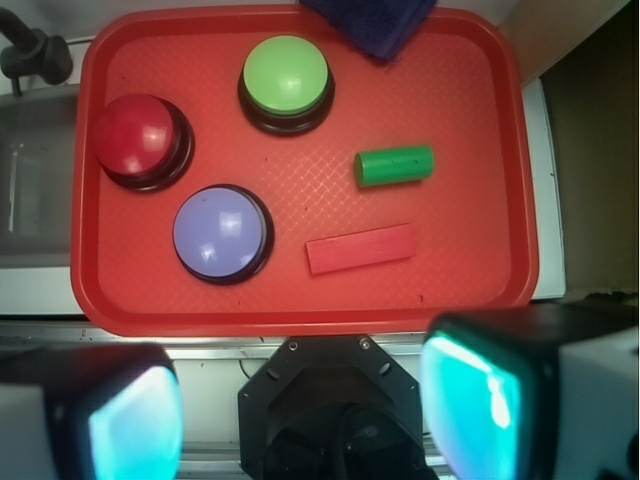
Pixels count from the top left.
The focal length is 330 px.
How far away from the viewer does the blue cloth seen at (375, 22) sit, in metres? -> 0.28
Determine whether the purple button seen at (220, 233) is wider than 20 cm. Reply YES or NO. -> NO.
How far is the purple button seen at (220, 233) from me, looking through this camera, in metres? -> 0.25
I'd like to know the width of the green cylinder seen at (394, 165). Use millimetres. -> 29
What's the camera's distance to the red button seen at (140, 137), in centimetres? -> 26
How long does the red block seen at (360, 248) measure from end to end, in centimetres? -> 9
